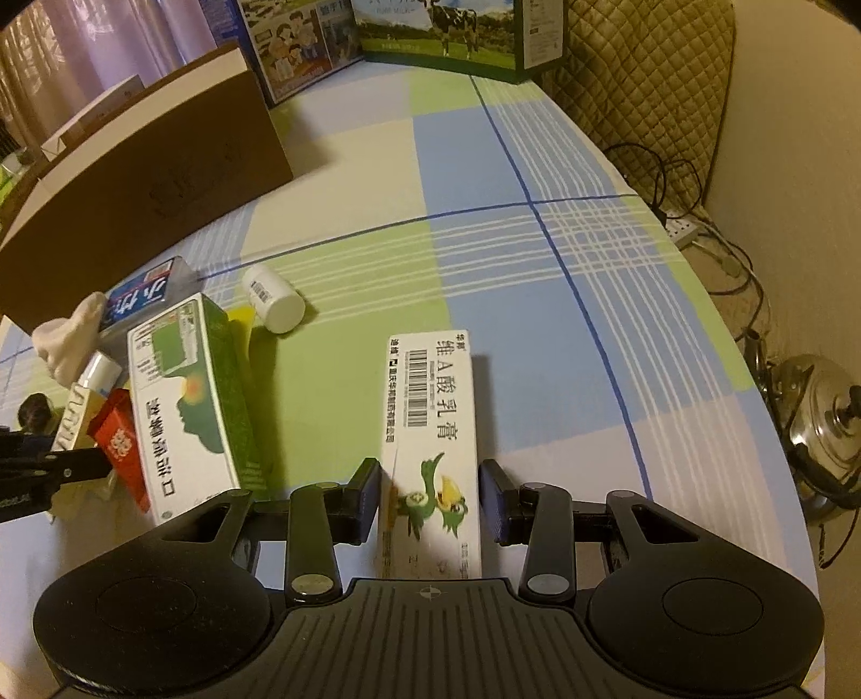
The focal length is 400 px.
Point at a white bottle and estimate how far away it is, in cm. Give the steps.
Location: (276, 301)
Endpoints: (256, 313), (287, 282)
Size in the image = √((287 − 256)² + (313 − 282)²) = 44 px
Real size ≈ 2.5 cm
Depth = focal length × real size / size in the image = 400 × 2.5 / 44 = 22.7 cm
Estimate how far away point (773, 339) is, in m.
0.519
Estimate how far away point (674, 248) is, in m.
0.229
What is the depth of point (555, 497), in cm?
9.0
